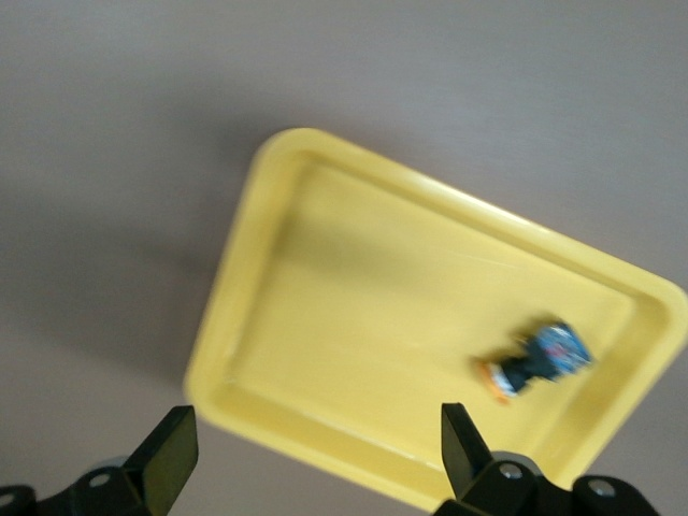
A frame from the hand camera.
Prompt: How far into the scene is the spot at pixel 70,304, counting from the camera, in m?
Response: Approx. 0.369 metres.

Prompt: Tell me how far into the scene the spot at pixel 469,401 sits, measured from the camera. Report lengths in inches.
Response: Approx. 14.2 inches.

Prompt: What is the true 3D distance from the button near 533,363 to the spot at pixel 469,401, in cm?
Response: Approx. 6.7 centimetres.

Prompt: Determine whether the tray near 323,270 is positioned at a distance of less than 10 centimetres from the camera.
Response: No.

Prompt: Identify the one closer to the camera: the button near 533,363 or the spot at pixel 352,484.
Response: The button near 533,363.

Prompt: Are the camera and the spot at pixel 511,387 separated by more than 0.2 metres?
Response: Yes.

